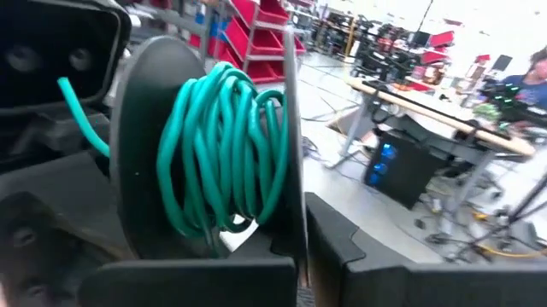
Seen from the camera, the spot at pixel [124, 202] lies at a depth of 7.7 centimetres.
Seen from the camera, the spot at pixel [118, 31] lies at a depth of 11.7 centimetres.
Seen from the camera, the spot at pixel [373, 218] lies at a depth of 197.3 centimetres.
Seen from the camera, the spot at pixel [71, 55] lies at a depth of 11.0 centimetres.
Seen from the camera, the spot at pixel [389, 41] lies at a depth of 512.6 centimetres.
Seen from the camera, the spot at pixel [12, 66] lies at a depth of 9.9 centimetres.
